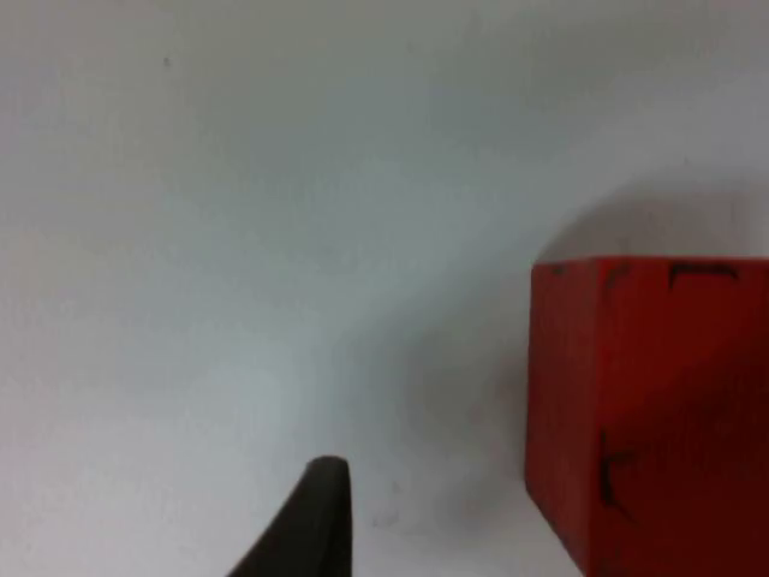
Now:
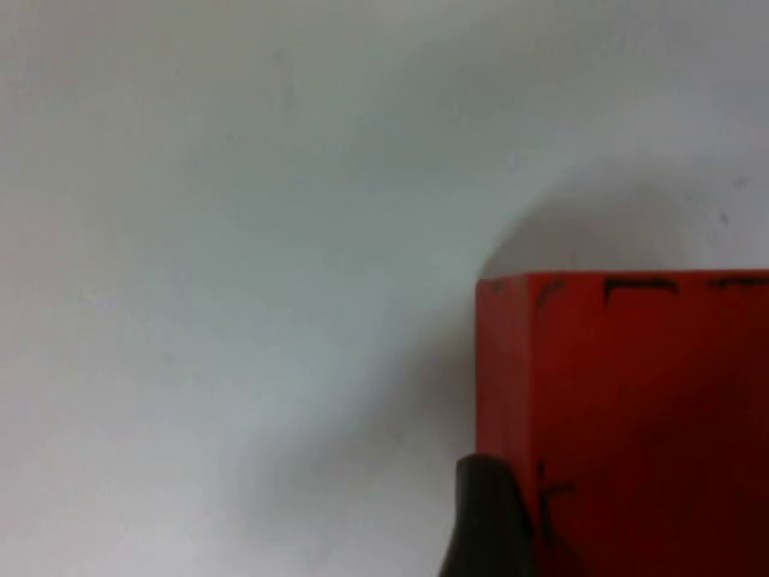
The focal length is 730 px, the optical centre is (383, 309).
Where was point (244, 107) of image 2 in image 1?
[424, 19]
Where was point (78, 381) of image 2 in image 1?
[239, 260]
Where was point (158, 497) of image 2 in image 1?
[298, 377]
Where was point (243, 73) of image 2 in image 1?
out of view
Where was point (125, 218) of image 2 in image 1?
[299, 113]
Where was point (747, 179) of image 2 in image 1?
out of view
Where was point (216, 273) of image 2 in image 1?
[377, 176]
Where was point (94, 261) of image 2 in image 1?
[266, 150]
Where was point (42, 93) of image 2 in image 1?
out of view
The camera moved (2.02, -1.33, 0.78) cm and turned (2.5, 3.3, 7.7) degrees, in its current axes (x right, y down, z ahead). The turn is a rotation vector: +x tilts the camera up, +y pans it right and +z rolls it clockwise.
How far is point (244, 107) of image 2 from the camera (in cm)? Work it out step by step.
Same point in image 1: (424, 19)
Lens distortion: small
With the camera's turn undone = (424, 19) rotated by (-2.5, -3.3, -7.7) degrees = (345, 55)
Parallax in x = 345 − 244 = 101 px
Pixels from centre = 345 − 383 = -38 px
Depth = (focal length × move right − pixels from centre × move ahead) / parallax = (730 × 2.02 − (-38) × 0.78) / 101 = (1474.6 − (-29.64)) / 101 = 1504.24 / 101 = 14.9 cm
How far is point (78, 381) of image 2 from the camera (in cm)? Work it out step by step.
Same point in image 1: (239, 260)
Lens distortion: small
With the camera's turn undone = (239, 260) rotated by (-2.5, -3.3, -7.7) degrees = (192, 314)
Parallax in x = 192 − 78 = 114 px
Pixels from centre = 192 − 383 = -191 px
Depth = (focal length × move right − pixels from centre × move ahead) / parallax = (730 × 2.02 − (-191) × 0.78) / 114 = (1474.6 − (-148.98)) / 114 = 1623.58 / 114 = 14.2 cm
